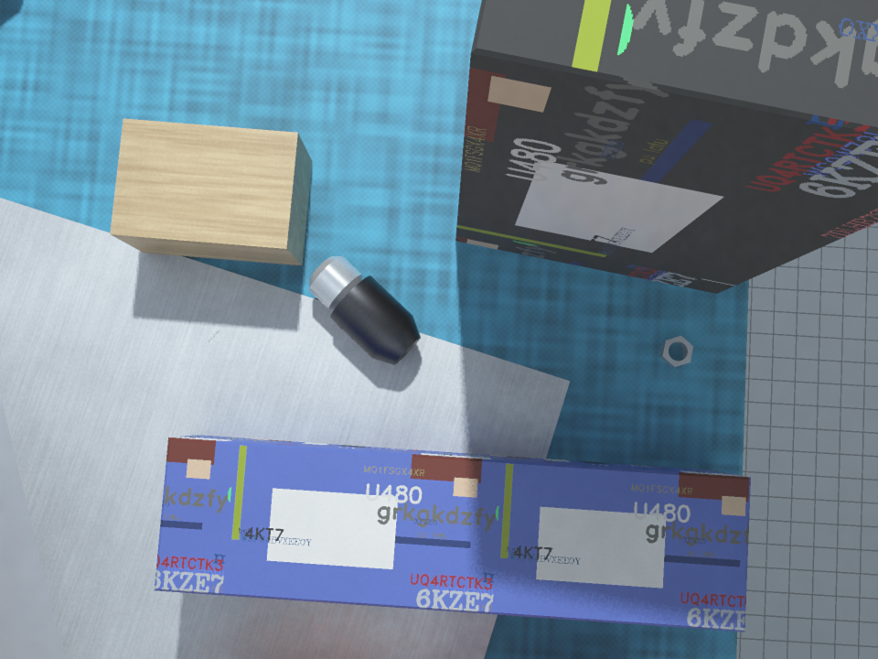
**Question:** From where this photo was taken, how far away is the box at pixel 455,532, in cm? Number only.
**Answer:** 29.2

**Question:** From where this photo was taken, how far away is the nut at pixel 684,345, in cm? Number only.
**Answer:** 33.2

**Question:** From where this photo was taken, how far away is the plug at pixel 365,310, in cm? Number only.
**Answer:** 31.6

